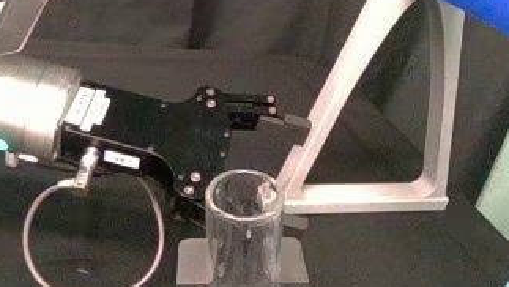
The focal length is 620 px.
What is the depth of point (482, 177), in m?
1.004
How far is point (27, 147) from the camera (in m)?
0.367
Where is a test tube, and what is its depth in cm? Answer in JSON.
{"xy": [241, 196], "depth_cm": 13.9}
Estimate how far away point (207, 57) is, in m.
0.845
